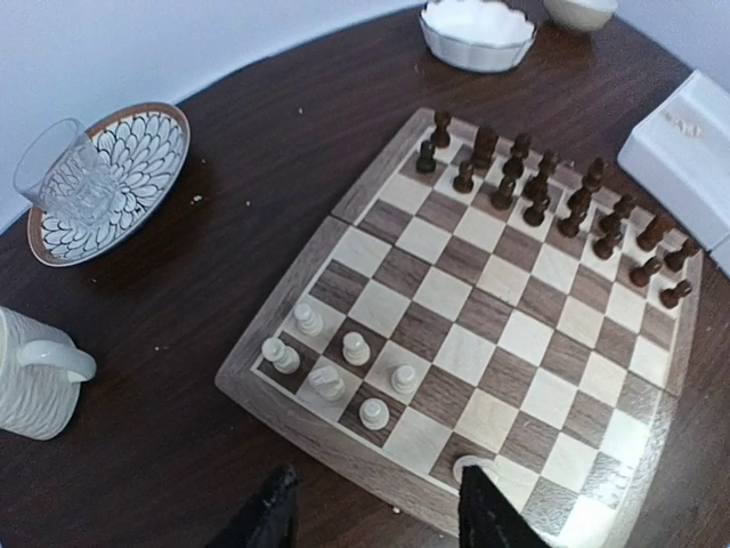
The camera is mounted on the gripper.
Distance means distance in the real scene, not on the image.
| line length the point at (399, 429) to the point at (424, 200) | 0.162 m |
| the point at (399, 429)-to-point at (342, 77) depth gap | 0.176 m |
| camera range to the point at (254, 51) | 0.428 m |
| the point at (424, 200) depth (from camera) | 0.277 m |
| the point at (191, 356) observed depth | 0.261 m |
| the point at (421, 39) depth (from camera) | 0.420 m |
